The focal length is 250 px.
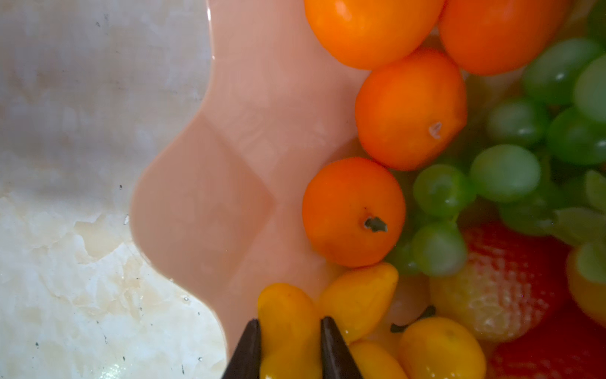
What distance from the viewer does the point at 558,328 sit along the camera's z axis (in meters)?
0.10

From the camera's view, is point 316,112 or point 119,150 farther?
point 119,150

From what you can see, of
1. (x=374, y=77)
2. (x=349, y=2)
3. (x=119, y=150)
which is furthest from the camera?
(x=119, y=150)

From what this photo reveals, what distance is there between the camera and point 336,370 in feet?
0.24

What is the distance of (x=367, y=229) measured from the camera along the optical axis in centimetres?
9.9

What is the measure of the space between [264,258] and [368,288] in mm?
47

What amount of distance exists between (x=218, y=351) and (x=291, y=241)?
0.10m

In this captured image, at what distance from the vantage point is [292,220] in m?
0.12

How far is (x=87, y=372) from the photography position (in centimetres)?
18.8

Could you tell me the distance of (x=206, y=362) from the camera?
0.543ft

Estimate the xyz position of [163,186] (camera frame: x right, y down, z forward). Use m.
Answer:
(-0.051, -0.001, 0.090)

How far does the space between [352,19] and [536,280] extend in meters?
0.11

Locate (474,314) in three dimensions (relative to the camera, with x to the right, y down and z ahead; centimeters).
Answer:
(6.5, 4.5, 9.8)

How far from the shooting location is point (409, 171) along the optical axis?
10.8 cm

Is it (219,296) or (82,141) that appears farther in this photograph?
(82,141)

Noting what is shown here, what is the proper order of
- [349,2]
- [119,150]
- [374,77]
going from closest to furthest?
[349,2] → [374,77] → [119,150]

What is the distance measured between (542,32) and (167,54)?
17.8 cm

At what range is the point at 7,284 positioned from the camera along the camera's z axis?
0.651ft

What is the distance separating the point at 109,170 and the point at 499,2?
217mm

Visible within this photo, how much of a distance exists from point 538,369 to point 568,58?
0.313 feet

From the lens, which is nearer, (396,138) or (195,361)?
(396,138)

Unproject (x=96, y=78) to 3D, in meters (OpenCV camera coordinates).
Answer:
(-0.141, -0.070, 0.165)

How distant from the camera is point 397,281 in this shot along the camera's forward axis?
108mm
